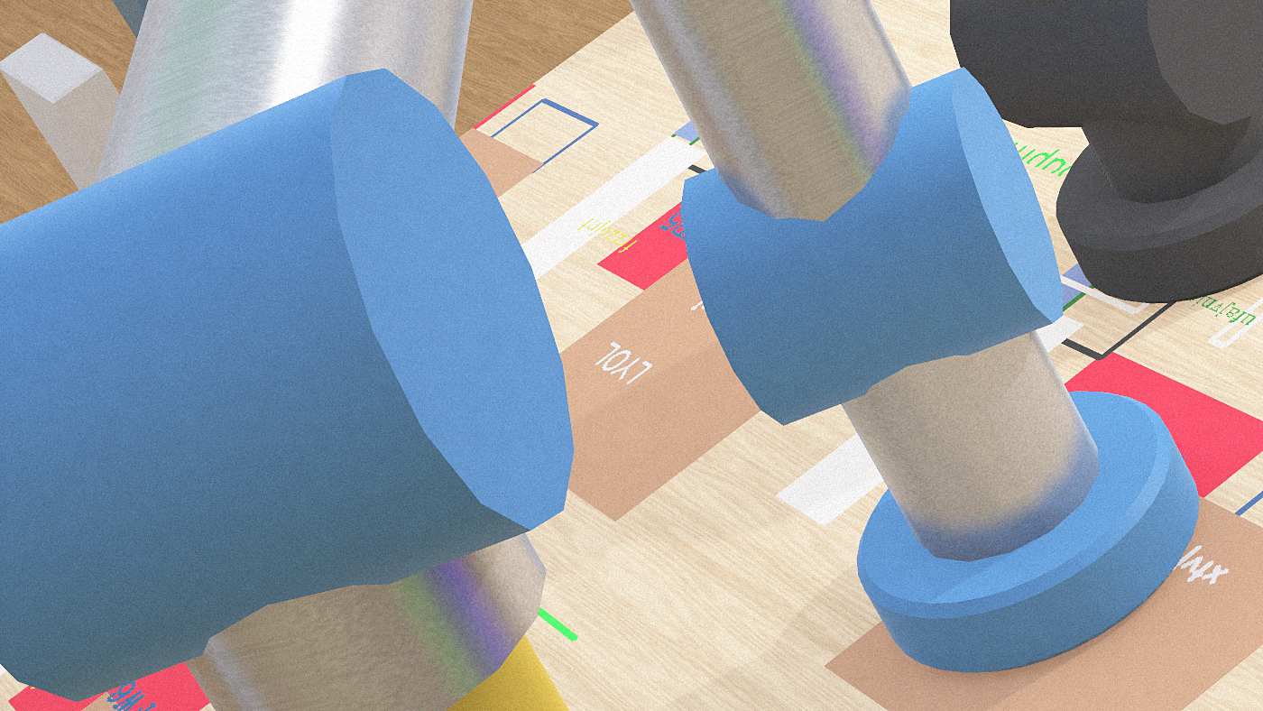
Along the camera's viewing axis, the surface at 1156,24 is 1.40 metres out.
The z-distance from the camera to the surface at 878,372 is 1.28 metres.
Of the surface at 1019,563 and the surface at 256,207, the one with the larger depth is the surface at 1019,563.
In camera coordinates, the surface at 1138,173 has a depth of 1.47 metres.
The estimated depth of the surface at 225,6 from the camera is 0.78 metres.
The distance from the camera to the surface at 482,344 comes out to 0.72 metres.
